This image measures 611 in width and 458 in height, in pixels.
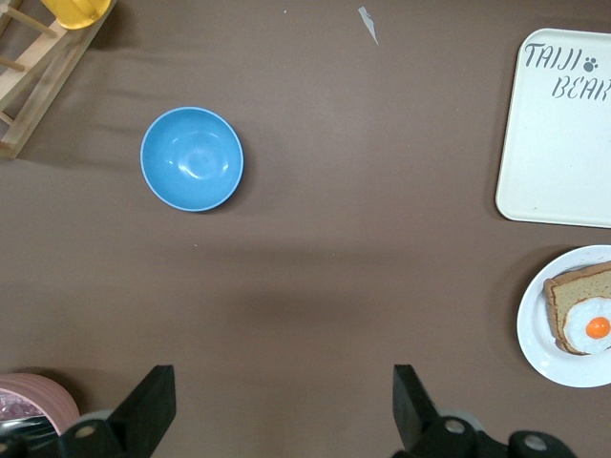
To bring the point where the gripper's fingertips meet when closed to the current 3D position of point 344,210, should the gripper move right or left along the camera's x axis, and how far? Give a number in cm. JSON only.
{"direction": "right", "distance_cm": 6.3}

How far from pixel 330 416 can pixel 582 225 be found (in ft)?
1.60

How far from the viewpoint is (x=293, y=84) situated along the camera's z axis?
1.691ft

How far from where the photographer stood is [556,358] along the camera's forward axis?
57.1 cm

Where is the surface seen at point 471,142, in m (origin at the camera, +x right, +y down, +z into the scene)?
(0.234, -0.130, 0.530)

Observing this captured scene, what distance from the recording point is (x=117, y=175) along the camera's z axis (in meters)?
0.53

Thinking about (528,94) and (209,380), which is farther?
(209,380)

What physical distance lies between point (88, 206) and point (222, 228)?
200 millimetres

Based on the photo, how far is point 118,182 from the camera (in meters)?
0.54

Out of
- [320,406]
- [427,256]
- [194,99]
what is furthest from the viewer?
[320,406]

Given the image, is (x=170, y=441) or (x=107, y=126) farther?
(x=170, y=441)

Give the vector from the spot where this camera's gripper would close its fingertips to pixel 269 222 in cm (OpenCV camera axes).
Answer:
(-4.7, -7.7, 38.2)

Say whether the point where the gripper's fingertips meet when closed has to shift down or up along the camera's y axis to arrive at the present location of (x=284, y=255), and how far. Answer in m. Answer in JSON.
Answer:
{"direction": "up", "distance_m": 0.029}

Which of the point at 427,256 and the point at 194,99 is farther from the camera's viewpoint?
the point at 427,256

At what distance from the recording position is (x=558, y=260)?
0.53 metres

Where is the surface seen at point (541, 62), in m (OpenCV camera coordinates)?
(0.325, -0.238, 0.511)

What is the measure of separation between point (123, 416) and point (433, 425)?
9.5 cm

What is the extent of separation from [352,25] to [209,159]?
271 mm

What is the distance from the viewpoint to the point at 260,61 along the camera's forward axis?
510 millimetres

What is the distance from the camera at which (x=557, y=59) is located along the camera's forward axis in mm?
511

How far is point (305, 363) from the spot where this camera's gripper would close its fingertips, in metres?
0.44

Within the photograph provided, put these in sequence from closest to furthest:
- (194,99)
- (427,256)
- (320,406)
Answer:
(194,99)
(427,256)
(320,406)

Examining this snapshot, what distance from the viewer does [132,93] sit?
0.52m

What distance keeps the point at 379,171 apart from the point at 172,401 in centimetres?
44.6

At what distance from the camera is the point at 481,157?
533 millimetres

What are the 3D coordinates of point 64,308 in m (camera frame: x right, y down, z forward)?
(-0.376, 0.116, 0.564)

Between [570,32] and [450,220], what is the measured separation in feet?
0.99
